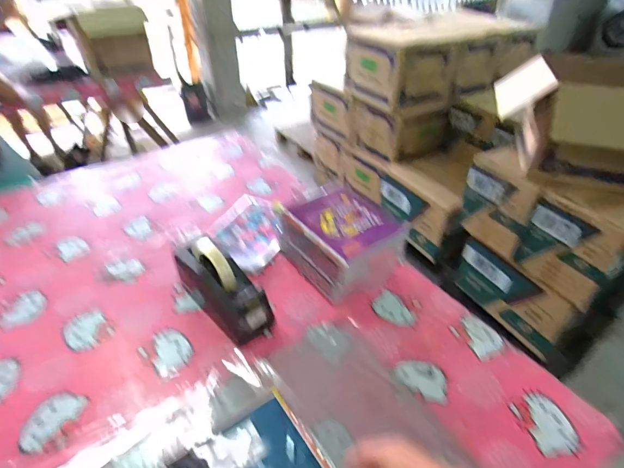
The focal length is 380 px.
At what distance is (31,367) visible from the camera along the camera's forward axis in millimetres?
604

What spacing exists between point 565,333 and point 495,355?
0.93m

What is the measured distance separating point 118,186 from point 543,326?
1468mm

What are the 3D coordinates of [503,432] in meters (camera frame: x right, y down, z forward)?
(0.263, 0.272, 0.521)

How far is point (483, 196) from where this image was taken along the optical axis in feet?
4.58

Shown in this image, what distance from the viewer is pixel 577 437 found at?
1.685 feet

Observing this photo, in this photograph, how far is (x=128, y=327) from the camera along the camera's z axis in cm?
66.5

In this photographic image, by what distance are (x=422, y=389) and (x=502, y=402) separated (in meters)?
0.11

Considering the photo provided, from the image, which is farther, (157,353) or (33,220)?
(33,220)

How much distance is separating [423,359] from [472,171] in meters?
0.98

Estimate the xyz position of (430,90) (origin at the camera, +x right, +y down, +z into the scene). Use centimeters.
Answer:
(58.7, -71.1, 187.7)

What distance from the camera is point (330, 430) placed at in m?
0.53

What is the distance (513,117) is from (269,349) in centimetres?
135.9

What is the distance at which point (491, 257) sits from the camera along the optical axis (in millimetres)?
1465

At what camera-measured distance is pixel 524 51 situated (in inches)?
84.65

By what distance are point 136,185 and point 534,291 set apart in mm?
1327

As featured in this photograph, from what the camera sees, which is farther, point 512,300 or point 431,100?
point 431,100

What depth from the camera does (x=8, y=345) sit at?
63.6 centimetres

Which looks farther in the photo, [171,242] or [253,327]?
[171,242]

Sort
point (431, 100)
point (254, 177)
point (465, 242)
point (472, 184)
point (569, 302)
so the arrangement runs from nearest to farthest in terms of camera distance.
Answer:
point (254, 177)
point (569, 302)
point (472, 184)
point (465, 242)
point (431, 100)

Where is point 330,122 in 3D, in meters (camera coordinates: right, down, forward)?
(0.107, -0.659, 2.239)

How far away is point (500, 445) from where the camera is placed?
1.666 ft

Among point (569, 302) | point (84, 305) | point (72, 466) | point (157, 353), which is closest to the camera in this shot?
point (72, 466)
